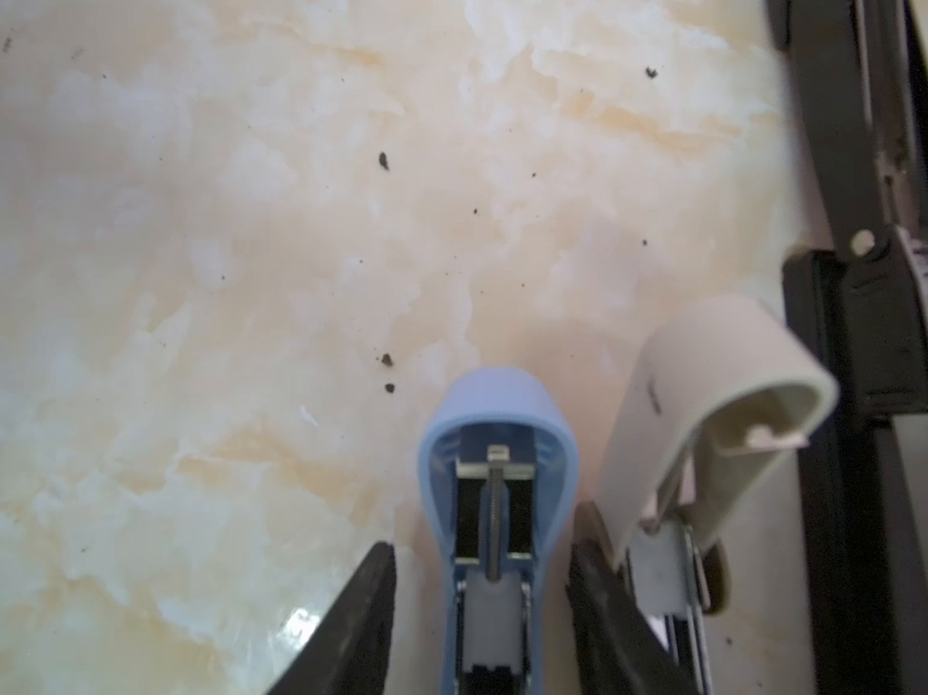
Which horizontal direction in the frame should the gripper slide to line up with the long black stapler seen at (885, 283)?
right
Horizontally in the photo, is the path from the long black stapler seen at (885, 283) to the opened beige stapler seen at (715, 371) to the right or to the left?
left
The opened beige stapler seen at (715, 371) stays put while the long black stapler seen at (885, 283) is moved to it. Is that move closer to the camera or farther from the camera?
closer
